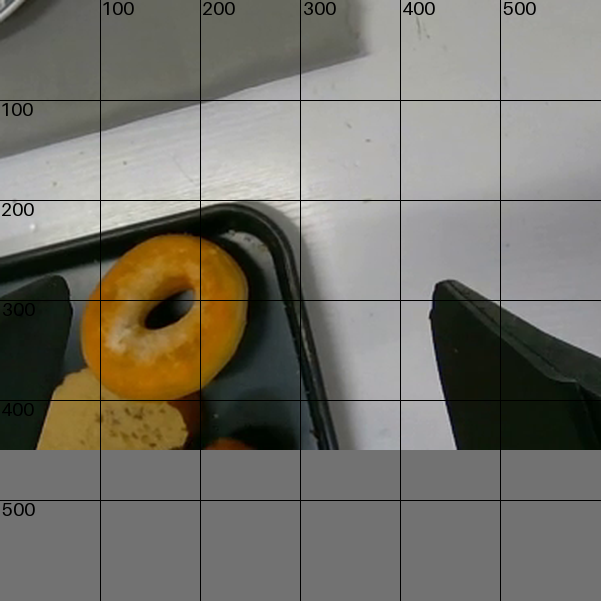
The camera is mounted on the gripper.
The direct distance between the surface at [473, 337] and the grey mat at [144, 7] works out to 31 cm.
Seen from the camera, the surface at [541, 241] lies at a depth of 35 cm.
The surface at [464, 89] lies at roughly 35 cm from the camera.
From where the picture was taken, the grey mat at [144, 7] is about 37 cm away.
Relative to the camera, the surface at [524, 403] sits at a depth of 10 cm.
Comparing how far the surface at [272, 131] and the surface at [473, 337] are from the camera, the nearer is the surface at [473, 337].
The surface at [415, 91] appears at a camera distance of 35 cm.
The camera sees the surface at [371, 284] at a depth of 36 cm.
